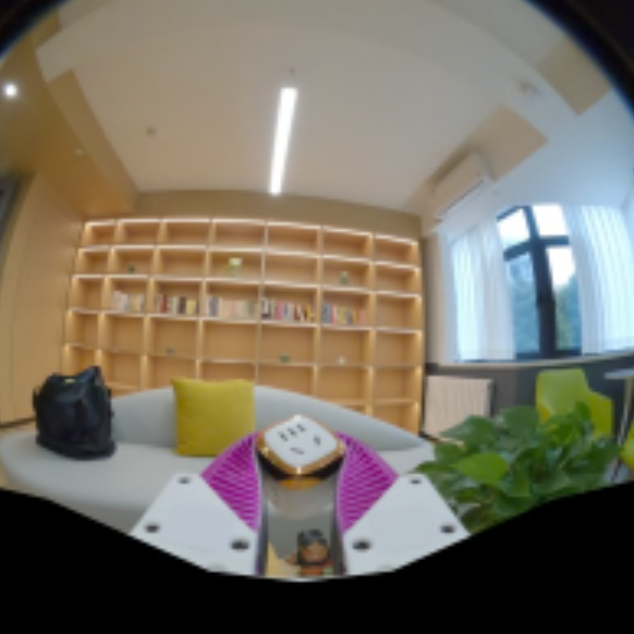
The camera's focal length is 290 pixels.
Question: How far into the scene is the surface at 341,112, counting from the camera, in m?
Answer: It's about 1.625 m away.

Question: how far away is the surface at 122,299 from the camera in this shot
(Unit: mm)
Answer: Somewhere near 2418 mm.

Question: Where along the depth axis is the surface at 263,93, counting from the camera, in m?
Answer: Close to 1.412 m.

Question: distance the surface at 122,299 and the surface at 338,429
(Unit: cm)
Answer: About 246.1 cm apart.

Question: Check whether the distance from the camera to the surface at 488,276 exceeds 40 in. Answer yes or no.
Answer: yes

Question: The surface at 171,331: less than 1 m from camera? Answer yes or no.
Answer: no

